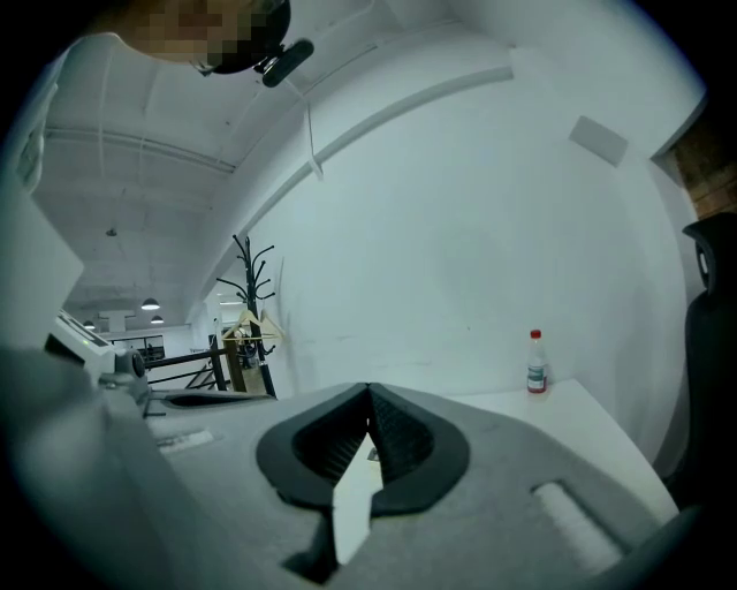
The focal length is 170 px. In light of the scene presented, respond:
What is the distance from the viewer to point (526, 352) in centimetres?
45.9

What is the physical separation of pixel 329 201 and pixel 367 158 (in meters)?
0.319

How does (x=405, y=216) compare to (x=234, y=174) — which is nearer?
(x=405, y=216)

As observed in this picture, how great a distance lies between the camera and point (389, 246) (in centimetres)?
73.9

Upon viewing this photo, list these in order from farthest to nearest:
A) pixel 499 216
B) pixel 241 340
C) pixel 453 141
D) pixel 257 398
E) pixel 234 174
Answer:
pixel 234 174
pixel 241 340
pixel 453 141
pixel 499 216
pixel 257 398

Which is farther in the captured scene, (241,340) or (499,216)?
(241,340)

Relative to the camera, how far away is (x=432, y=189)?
637 mm

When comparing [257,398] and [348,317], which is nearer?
[257,398]

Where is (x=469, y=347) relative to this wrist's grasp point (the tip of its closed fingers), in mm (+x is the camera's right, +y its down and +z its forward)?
(375, 146, 462)

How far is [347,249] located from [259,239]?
1.062 meters

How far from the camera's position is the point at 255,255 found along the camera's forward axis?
4.708 ft

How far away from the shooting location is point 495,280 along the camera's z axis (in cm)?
52.6

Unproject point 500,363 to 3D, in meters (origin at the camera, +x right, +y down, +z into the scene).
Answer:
(0.467, 0.251, 0.505)

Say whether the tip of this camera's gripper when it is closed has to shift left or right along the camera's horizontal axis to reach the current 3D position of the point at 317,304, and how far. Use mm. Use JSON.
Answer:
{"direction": "left", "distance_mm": 286}

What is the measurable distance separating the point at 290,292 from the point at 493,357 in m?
1.157

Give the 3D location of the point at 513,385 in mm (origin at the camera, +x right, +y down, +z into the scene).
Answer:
(516, 331, 471)

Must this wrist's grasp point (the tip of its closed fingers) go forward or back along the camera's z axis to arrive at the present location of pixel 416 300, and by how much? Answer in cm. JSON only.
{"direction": "forward", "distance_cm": 57.3}

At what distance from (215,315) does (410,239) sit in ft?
17.891

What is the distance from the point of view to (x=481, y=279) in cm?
55.2

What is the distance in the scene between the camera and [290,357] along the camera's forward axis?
111.9 centimetres

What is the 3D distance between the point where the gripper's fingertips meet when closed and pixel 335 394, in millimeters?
19

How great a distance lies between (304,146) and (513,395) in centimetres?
181.0

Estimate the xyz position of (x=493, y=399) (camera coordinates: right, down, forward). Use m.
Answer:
(0.436, 0.372, 0.475)

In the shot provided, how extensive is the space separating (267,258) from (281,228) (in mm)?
283

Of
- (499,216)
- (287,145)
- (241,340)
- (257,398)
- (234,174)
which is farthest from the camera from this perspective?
(234,174)

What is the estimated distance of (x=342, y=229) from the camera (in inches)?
34.57

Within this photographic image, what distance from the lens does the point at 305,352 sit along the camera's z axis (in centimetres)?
102.8
